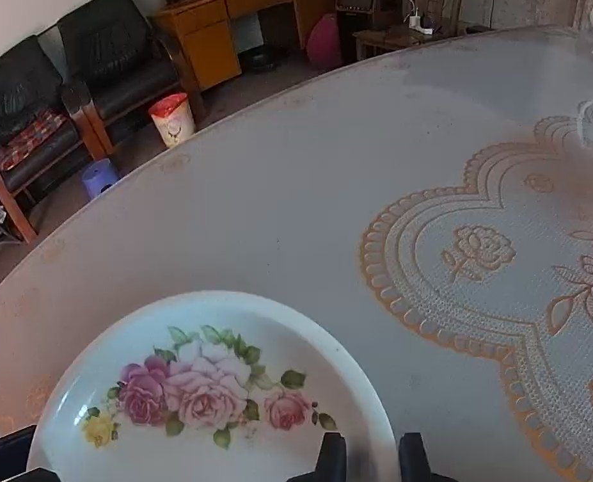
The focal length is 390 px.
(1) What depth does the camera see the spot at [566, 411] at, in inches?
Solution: 5 in
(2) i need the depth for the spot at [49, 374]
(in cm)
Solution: 19 cm
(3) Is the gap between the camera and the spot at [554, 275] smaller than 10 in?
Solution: yep
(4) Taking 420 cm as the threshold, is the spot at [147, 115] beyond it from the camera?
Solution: nope
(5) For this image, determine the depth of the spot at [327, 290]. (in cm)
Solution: 18 cm
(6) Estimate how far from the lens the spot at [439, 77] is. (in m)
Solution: 0.35 m
